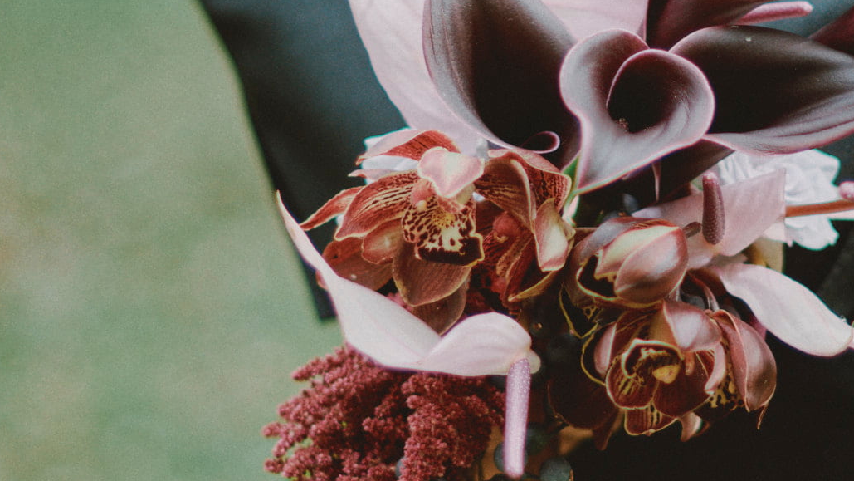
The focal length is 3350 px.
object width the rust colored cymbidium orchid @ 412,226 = 0.08 m
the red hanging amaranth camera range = 1.47 m
